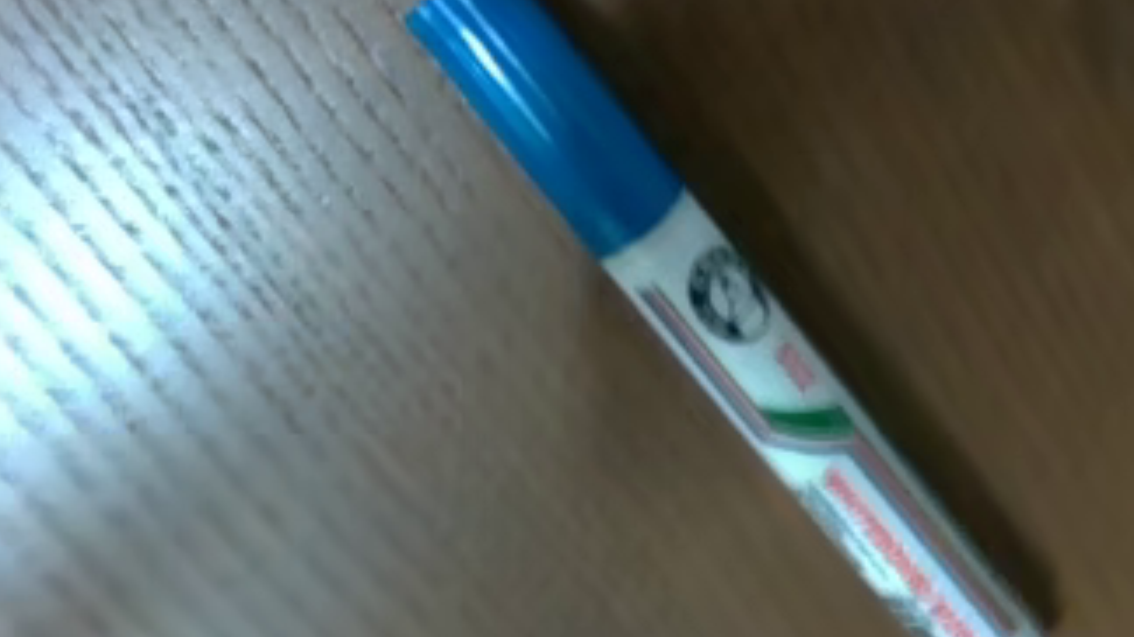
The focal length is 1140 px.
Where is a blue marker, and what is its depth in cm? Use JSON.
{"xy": [488, 29], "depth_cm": 13.4}
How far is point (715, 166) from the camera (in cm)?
15.5
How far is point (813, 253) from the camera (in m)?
0.16
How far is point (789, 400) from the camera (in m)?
0.15
